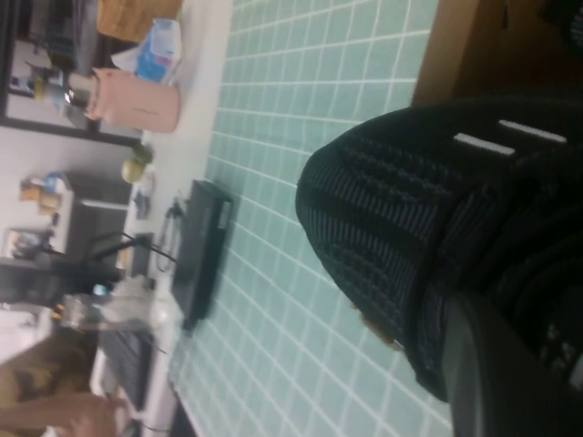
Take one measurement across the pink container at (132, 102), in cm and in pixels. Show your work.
Actual span ≈ 11.5 cm
Edges: (130, 127), (139, 78)
Span in the image = √((139 - 130)² + (127 - 78)²) = 50 px
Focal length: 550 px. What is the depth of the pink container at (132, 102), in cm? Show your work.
Distance from the camera = focal length × actual span / span in the image = 550 × 11.5 / 50 = 126.5 cm
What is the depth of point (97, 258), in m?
1.353
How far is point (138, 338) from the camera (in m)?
1.256
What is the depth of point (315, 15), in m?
0.700
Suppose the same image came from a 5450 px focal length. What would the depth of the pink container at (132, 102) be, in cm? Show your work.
Distance from the camera = focal length × actual span / span in the image = 5450 × 11.5 / 50 = 1253.5 cm
